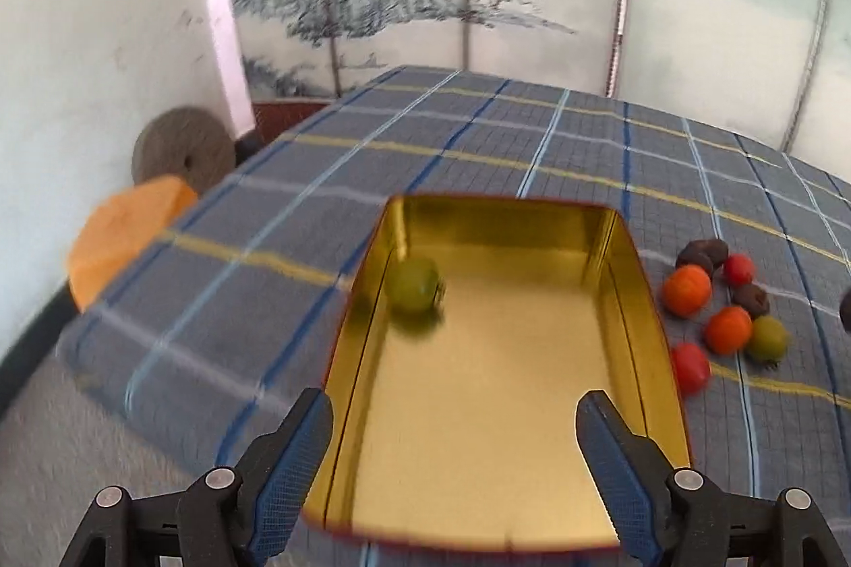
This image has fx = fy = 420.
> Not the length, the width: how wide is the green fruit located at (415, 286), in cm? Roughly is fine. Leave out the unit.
4
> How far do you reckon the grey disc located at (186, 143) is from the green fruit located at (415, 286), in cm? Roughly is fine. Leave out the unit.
152
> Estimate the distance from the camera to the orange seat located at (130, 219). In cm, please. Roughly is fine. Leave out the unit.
67
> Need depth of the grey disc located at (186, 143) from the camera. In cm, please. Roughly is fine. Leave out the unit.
129
